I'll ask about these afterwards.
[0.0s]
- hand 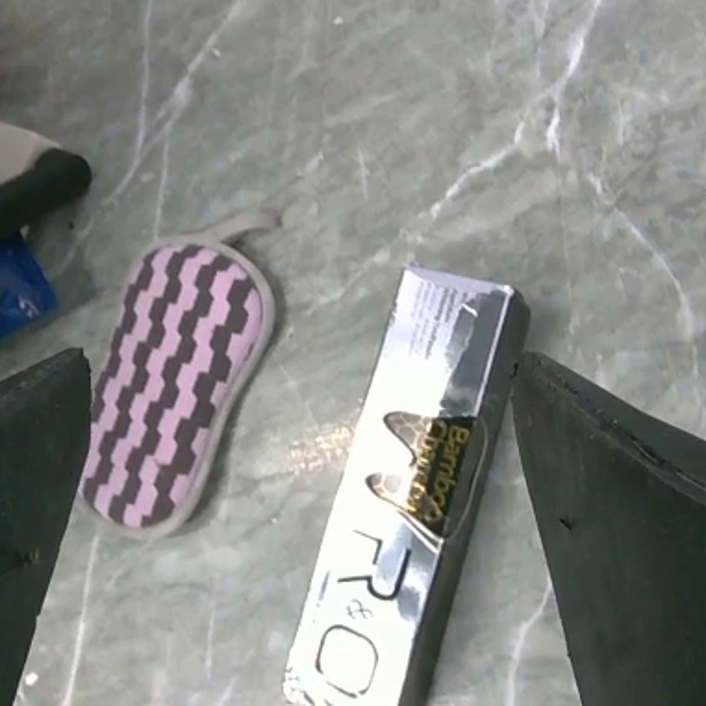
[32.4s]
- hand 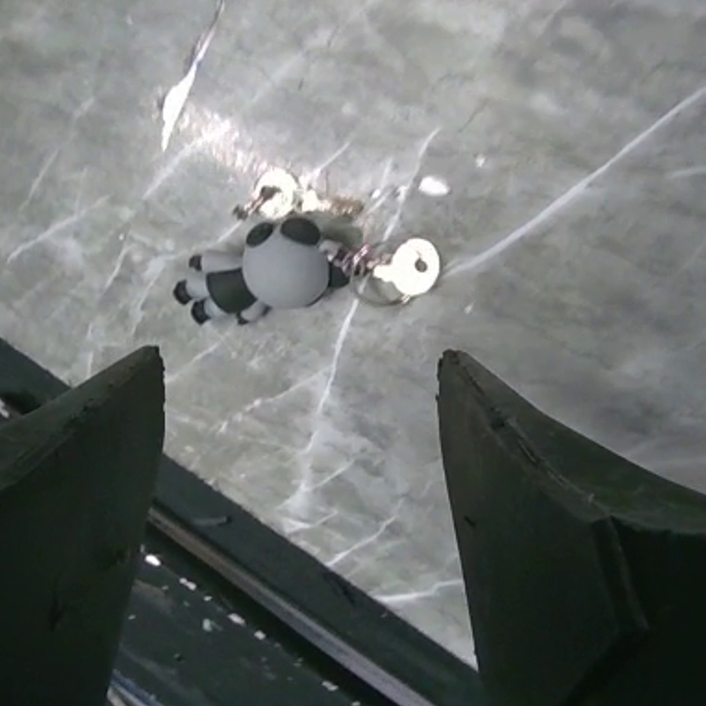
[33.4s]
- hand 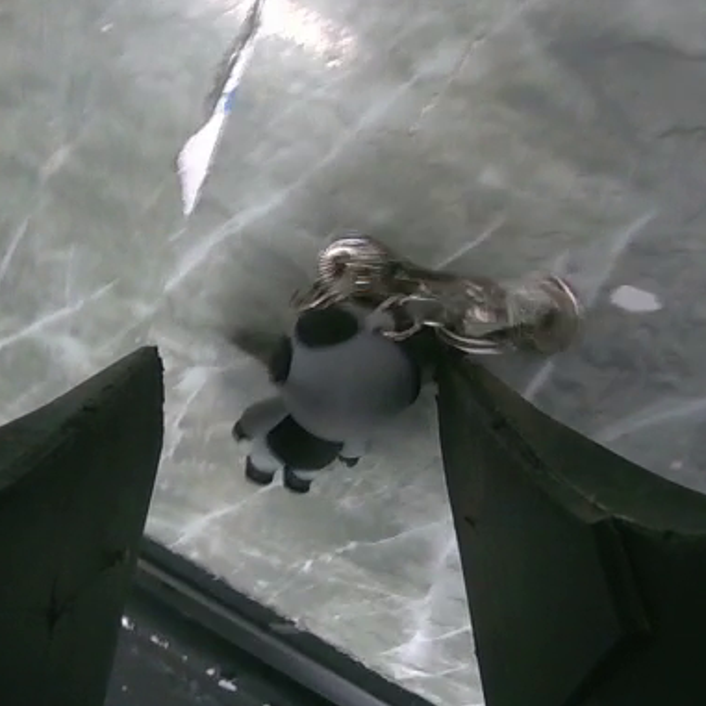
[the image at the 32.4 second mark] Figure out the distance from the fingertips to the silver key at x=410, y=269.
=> around 8.1 cm
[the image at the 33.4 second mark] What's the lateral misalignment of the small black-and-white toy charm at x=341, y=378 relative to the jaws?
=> 0.8 cm to the right
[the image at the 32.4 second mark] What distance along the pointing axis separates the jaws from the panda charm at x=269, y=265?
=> around 5.8 cm
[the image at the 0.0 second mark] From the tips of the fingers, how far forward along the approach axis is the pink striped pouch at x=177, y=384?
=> around 11.0 cm
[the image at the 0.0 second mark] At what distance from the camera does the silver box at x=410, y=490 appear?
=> around 28.9 cm
